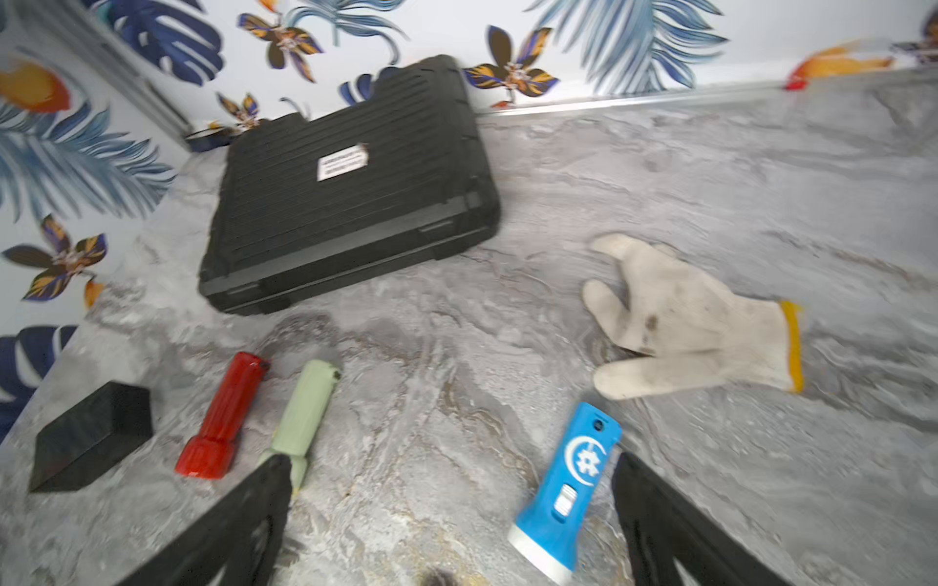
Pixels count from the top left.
Operator: The red flashlight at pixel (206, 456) is on the left or the right of the end effector?
Robot: left
Operator: Tell me the sideways offset of the glove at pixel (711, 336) relative to the end effector.
Robot: 0.224 meters right
Operator: How far must I push the gripper forward so the fingertips line up with the glove?
Robot: 0.178 meters
Operator: From the camera, how far is the red flashlight?
Robot: 0.337 meters
